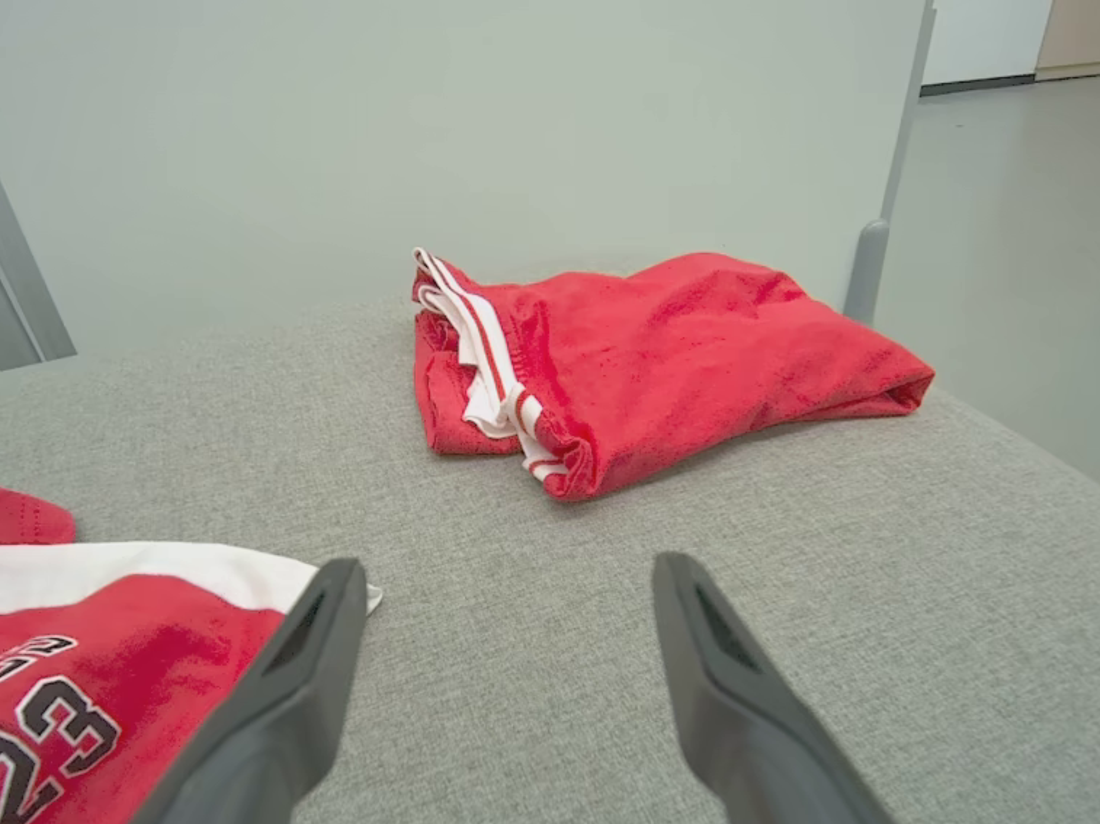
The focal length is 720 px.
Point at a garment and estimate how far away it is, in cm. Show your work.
Position in the image: (595, 372)
Endpoints: (415, 374), (931, 379)
Apparent span = √((931 − 415)² + (379 − 374)²) = 516 px
Actual span ≈ 23.1 cm
Distance = focal length × actual span / apparent span = 720 × 23.1 / 516 = 32.2 cm
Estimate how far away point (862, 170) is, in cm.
86.5
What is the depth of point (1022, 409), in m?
1.467
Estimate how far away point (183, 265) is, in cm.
70.4
